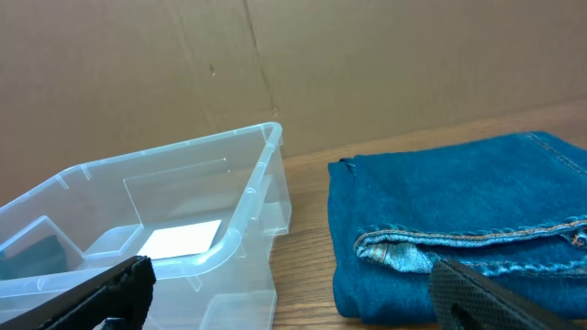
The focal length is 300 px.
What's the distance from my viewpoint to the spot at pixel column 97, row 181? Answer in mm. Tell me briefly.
Close to 511 mm.
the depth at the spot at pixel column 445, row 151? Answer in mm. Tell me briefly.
I'd estimate 399 mm.
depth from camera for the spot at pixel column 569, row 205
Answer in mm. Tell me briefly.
Roughly 266 mm from the viewpoint.
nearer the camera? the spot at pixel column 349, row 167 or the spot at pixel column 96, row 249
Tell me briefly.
the spot at pixel column 349, row 167
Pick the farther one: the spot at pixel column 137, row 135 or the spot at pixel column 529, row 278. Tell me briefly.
It's the spot at pixel column 137, row 135.
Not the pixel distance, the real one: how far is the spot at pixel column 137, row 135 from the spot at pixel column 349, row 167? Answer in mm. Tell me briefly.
Around 508 mm, point to point.
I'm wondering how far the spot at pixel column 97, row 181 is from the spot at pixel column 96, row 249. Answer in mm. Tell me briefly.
I get 114 mm.
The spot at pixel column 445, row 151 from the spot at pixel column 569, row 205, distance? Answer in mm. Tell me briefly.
Around 150 mm, point to point.
